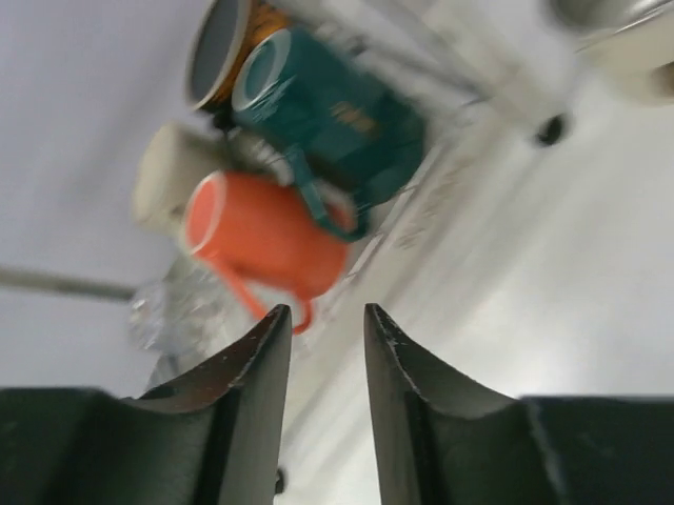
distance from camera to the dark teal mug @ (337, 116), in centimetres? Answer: 24.4 centimetres
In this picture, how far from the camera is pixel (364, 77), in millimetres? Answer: 263 millimetres
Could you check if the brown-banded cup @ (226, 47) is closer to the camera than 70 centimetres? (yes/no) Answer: Yes
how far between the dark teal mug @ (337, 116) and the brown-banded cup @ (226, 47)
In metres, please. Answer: 0.094 metres
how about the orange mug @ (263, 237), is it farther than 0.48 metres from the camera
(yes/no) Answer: No
